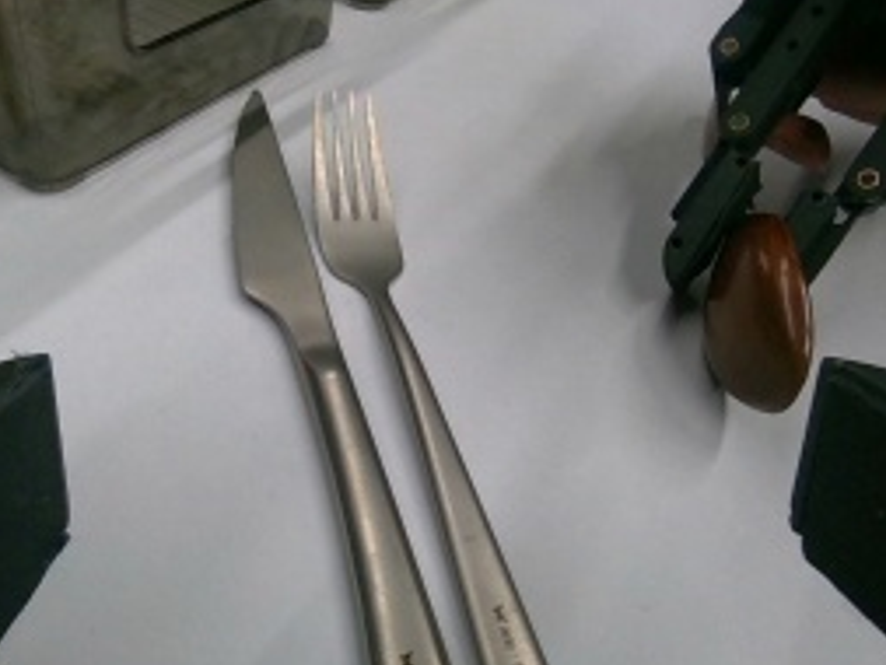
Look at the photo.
A ruler laid along the brown wooden spoon seen at (761,316) would read about 50 millimeters.
Out of the steel fork seen at (351,194) and the brown wooden spoon seen at (761,316), the one further from the camera is the steel fork.
From the image, the width of the brown wooden spoon seen at (761,316) is estimated at 24 millimeters.
From the brown wooden spoon seen at (761,316) to the steel fork seen at (351,194) it is 122 millimeters.
